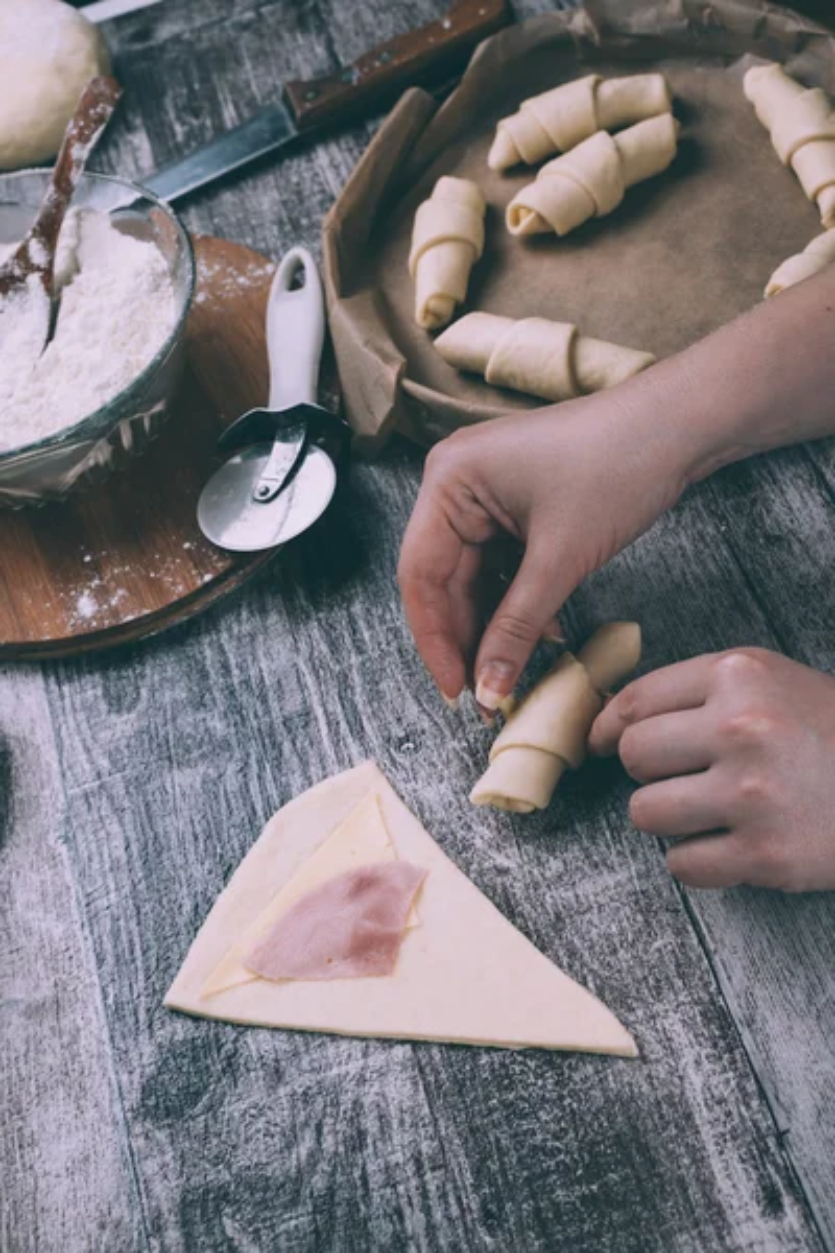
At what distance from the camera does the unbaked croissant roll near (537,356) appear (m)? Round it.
Maybe 0.75 m.
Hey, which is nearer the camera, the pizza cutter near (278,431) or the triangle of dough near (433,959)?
Pretty sure it's the triangle of dough.
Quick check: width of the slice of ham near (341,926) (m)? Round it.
It's about 0.04 m across.
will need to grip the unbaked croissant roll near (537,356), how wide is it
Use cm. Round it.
Looks like 4 cm.
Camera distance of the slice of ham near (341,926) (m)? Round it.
It's 0.67 m away.
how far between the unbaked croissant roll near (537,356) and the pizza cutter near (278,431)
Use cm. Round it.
roughly 12 cm
